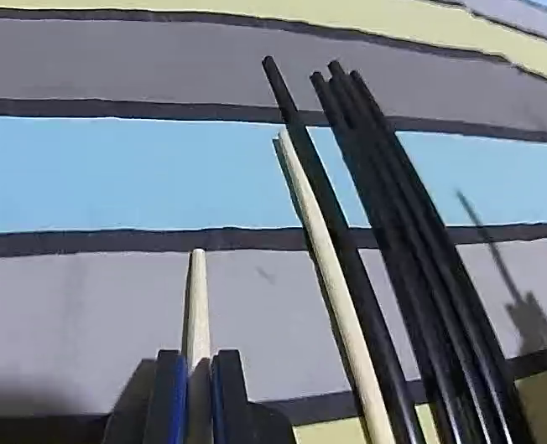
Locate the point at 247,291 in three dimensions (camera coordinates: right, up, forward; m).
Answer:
(-0.007, -0.020, 0.143)

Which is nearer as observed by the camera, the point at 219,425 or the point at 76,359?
the point at 219,425

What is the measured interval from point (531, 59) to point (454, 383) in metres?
0.230

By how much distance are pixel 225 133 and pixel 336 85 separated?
58mm

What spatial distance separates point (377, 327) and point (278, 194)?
52mm

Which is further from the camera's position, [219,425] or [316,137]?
[316,137]

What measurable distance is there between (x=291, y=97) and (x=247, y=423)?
5.16 inches

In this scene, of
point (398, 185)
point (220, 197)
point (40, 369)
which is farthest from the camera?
point (398, 185)

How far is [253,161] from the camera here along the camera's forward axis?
6.63 inches

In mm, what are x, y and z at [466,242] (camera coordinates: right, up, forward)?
(71, -7, 180)

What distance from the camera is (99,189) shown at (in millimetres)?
145

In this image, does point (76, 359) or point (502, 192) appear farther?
point (502, 192)

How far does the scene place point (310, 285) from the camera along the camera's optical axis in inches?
5.93

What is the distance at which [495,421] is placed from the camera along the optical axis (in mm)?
143

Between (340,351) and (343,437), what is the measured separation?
0.081 ft

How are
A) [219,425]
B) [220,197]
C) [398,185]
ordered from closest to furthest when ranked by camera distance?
1. [219,425]
2. [220,197]
3. [398,185]

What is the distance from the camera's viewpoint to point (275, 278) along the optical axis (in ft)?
0.485

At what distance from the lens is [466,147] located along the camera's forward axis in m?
0.209

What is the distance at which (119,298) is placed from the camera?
0.426 ft

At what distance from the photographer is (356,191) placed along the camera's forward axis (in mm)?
176

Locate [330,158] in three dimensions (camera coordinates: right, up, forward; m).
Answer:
(0.020, 0.022, 0.180)

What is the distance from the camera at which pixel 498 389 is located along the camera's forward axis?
0.491 ft
